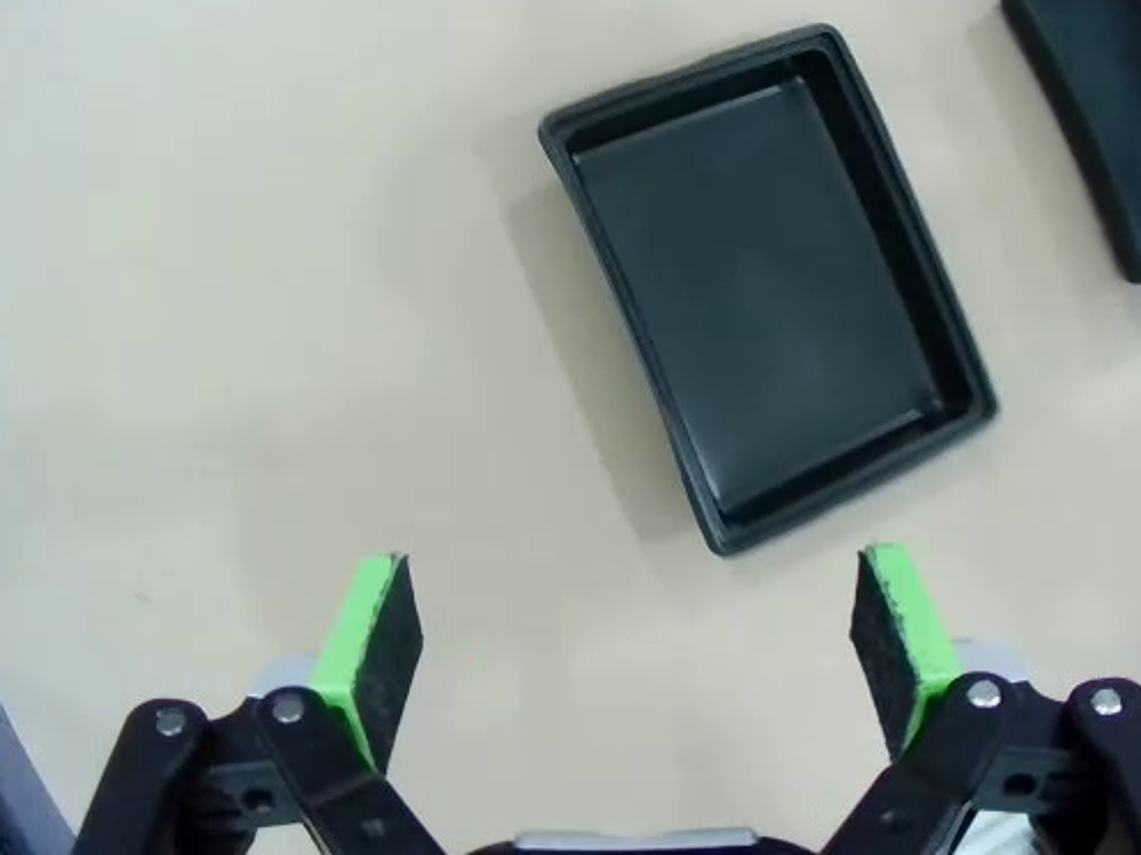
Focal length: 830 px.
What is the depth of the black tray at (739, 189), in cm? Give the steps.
True size ≈ 18.7 cm
Edge pixels: (686, 69), (859, 490)
Size in pixels = √((859 - 686)² + (490 - 69)²) = 455 px
Distance = focal length · true size / size in pixels = 830 · 18.7 / 455 = 34.1 cm
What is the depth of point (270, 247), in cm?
32.5
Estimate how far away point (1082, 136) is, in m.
0.363
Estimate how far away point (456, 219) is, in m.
0.337
